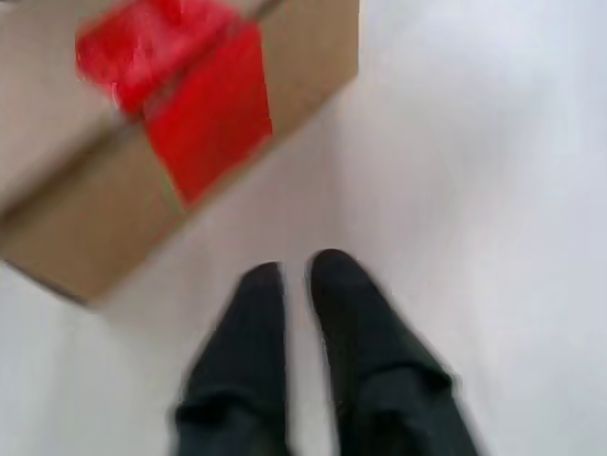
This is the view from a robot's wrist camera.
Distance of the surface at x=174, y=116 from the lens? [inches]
about 5.1 in
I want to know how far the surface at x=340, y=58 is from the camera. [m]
about 0.179 m
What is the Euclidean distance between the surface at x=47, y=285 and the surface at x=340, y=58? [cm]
about 13.8 cm
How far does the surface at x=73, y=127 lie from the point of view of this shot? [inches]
about 4.5 in
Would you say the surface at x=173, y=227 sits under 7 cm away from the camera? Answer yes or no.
no
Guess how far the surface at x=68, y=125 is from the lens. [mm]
about 114 mm
